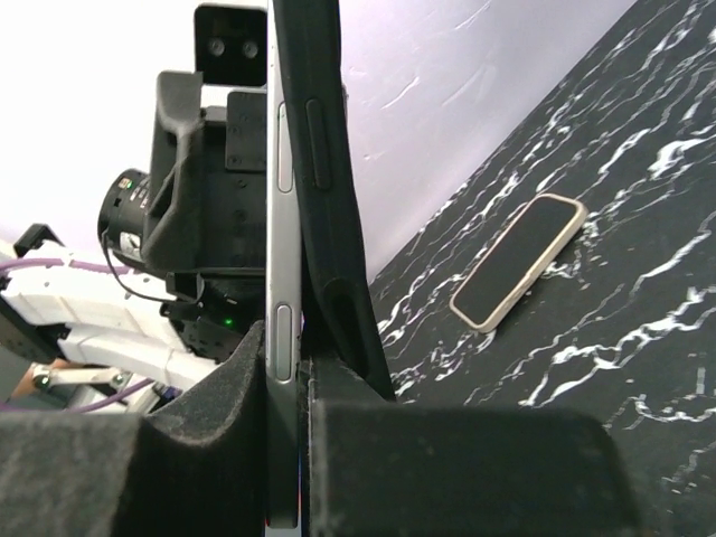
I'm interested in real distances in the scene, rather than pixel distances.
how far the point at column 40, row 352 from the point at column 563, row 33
720 mm
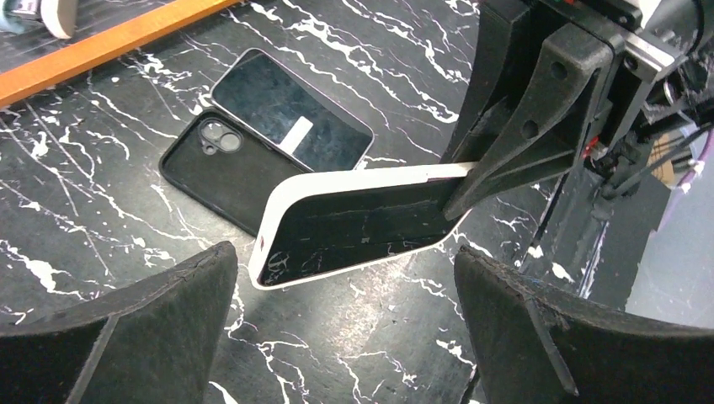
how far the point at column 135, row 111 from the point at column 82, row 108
41 mm
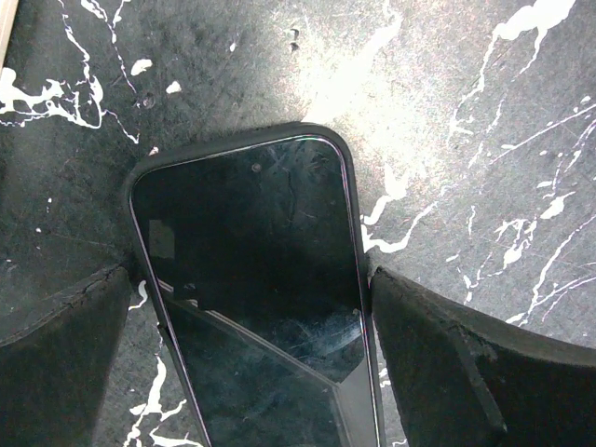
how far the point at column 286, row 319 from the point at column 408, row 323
50 mm
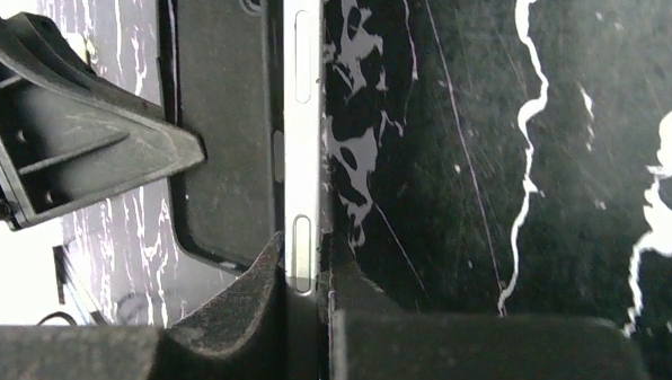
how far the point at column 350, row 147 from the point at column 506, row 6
67 mm
